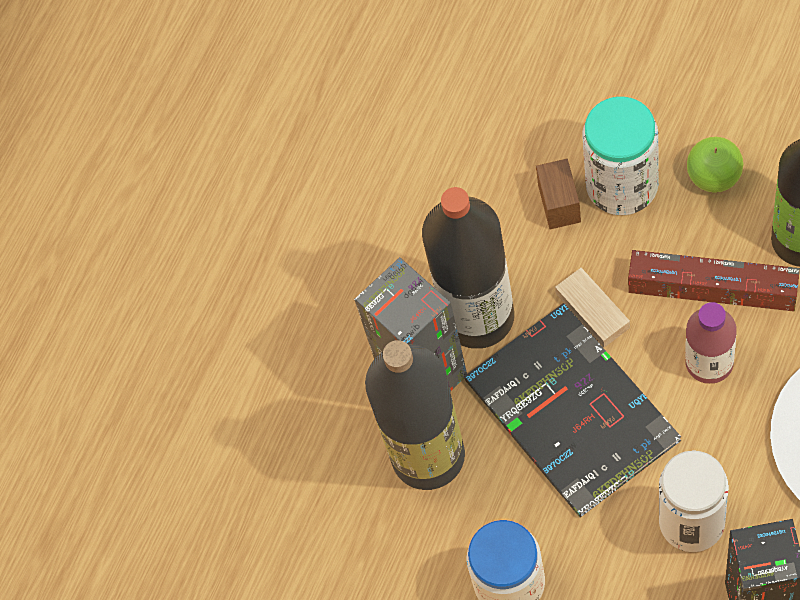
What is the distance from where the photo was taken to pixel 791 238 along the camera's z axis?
242.1cm

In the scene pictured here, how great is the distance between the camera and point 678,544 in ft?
7.66

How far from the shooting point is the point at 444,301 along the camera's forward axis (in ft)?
7.47

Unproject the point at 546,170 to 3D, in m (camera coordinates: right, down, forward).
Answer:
(0.178, -0.157, 2.512)

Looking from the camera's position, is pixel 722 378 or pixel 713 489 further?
pixel 722 378

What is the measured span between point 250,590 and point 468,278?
448 mm

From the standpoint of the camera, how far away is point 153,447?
248.2cm

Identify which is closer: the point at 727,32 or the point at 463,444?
the point at 463,444

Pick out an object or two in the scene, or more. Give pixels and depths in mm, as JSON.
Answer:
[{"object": "jar", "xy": [692, 501], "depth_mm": 2225}, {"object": "book", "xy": [572, 409], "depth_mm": 2425}]

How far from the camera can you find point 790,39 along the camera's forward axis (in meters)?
2.61

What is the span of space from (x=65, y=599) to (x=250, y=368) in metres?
0.35

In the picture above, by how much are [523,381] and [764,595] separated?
425 millimetres

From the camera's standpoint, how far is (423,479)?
2386 mm

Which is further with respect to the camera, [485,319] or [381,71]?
[381,71]

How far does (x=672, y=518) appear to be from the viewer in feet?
7.43

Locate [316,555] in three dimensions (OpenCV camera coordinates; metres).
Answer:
(-0.097, 0.297, 2.403)

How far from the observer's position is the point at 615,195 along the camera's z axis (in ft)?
8.15

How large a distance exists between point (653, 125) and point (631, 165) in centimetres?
5.3
